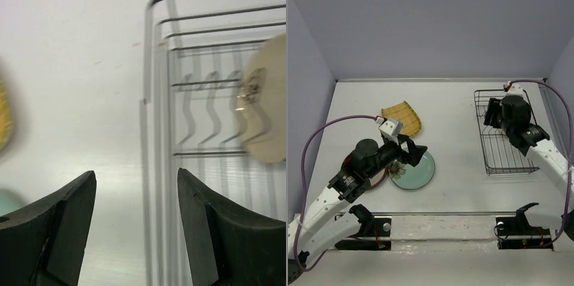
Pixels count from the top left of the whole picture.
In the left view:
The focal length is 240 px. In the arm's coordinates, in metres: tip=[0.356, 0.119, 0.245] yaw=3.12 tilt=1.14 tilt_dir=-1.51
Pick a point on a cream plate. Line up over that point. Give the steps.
Cream plate: at (279, 95)
Spot straight below the gripper: (167, 193)
Gap right in the picture: about 0.138 m
Gap up in the picture: about 0.097 m
Picture right, in the arm's axes = (cos(yaw), sin(yaw)) = (cos(3.12), sin(3.12)) = (-1.000, 0.022)
Picture up, in the arm's axes = (-sin(yaw), cos(yaw)) = (-0.022, -1.000)
Move = gap right * picture right + gap up * picture up = 0.138 * (-1.000, 0.022) + 0.097 * (-0.022, -1.000) = (-0.140, -0.094) m
Target = tip + move = (0.356, 0.119) + (-0.140, -0.094) = (0.216, 0.025) m
Distance to move = sqrt((-0.140)^2 + (-0.094)^2) = 0.169 m
Already lined up (within 0.02 m)? 0.169 >= 0.02, so no
